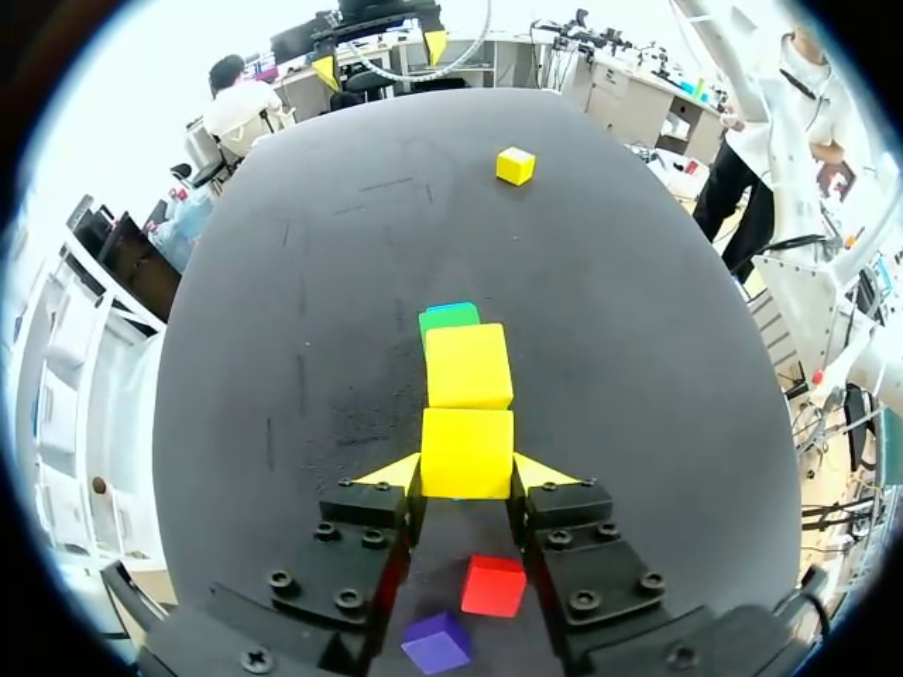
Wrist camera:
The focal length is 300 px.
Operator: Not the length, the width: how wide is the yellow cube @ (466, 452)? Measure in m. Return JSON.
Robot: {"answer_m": 0.032}
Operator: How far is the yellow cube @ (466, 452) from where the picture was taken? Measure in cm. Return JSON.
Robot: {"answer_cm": 9.7}
